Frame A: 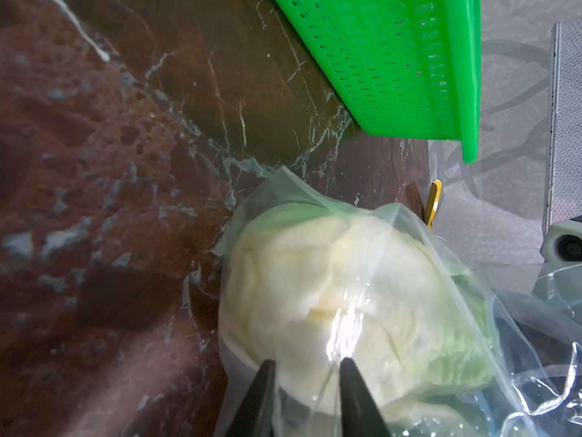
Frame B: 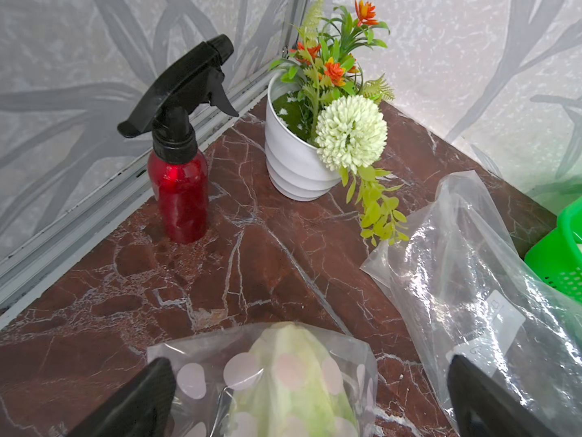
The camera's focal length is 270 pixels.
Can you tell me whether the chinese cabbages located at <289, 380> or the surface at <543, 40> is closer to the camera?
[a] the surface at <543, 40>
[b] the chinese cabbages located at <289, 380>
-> b
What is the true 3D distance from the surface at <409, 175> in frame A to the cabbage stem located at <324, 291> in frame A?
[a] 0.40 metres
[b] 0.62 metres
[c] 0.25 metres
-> a
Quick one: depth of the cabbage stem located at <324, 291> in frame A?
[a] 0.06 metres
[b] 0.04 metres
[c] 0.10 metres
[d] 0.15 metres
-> c
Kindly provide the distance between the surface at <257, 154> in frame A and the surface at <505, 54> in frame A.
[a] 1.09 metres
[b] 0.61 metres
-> b
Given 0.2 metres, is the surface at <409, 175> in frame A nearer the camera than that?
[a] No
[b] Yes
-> a
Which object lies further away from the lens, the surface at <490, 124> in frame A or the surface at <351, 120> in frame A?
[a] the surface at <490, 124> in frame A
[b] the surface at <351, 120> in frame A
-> a
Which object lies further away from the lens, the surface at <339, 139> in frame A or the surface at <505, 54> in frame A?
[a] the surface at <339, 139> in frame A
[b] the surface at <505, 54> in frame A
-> b
